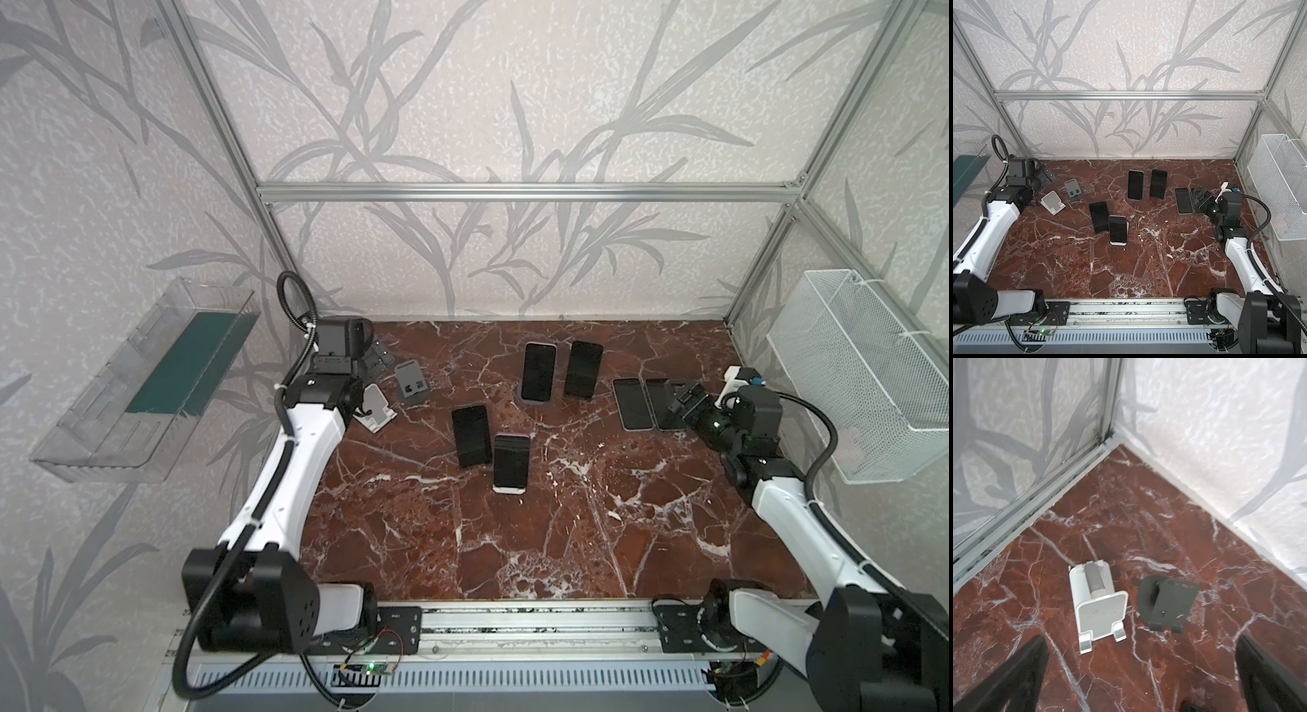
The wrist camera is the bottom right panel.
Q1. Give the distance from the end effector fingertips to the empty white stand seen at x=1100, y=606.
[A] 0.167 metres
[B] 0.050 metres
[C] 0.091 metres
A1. A

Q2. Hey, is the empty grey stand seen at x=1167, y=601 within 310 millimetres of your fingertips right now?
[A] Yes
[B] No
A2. A

